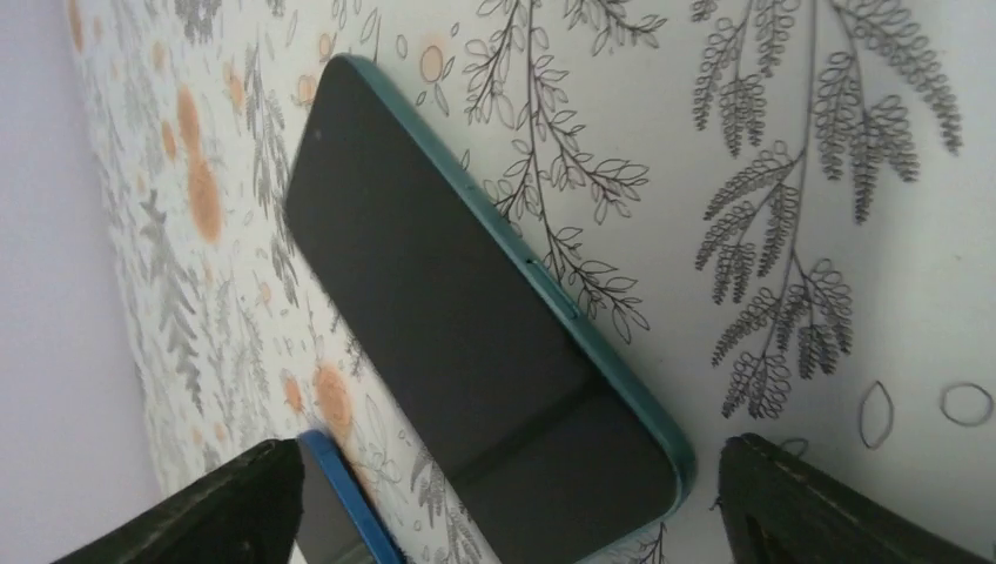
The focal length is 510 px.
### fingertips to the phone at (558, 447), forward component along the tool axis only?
2.1 centimetres

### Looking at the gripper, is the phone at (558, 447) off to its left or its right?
Right

